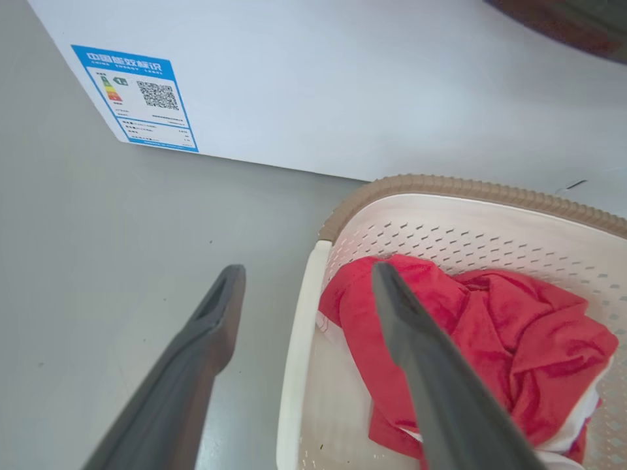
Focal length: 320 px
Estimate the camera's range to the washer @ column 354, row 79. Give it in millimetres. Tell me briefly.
The distance between the lens and the washer @ column 354, row 79 is 206 mm.
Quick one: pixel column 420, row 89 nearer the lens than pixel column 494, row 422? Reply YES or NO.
NO
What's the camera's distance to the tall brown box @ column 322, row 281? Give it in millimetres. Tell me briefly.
I don't see any tall brown box in this image.
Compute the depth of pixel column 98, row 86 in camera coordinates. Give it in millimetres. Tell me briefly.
In camera coordinates, pixel column 98, row 86 has a depth of 233 mm.
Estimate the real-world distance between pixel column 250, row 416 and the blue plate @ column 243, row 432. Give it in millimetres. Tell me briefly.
I can't spot any blue plate.
